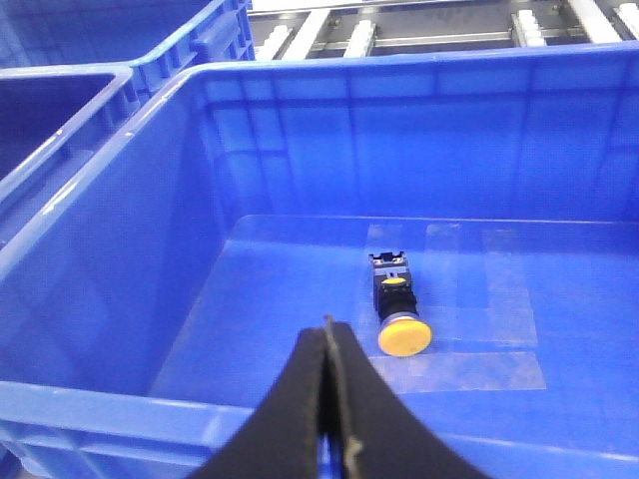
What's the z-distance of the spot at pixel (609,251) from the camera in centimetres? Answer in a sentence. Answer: The depth is 41.4 cm.
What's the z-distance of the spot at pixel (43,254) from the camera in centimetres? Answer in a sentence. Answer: The depth is 26.8 cm.
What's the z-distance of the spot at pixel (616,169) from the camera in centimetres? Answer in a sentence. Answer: The depth is 40.4 cm.
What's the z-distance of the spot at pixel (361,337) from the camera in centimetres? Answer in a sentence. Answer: The depth is 39.2 cm.
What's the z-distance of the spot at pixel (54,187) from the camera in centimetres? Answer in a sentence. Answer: The depth is 34.6 cm.
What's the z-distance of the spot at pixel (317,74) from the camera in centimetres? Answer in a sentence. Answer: The depth is 40.0 cm.
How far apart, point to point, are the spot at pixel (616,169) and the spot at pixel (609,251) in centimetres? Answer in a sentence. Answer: I get 6.9 cm.
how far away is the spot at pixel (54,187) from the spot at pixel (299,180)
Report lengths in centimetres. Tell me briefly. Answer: 20.9 cm
